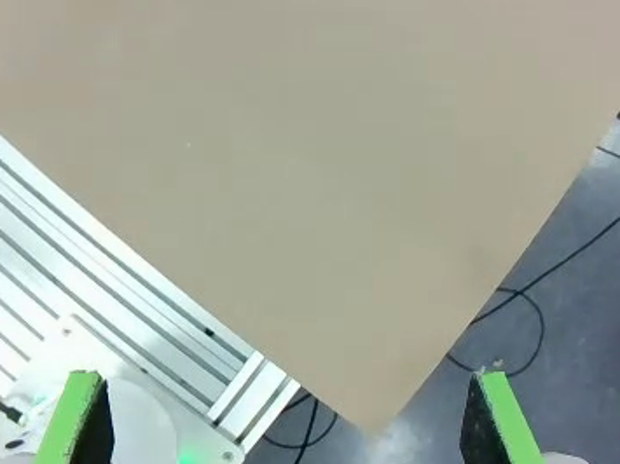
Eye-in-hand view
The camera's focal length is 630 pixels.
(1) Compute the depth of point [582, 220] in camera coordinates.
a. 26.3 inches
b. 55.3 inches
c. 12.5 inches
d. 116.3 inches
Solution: b. 55.3 inches
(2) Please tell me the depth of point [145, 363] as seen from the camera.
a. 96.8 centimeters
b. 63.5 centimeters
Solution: b. 63.5 centimeters
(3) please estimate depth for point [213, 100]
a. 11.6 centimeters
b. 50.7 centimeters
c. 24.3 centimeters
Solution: b. 50.7 centimeters
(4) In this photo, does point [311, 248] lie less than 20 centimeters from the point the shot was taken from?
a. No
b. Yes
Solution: a. No
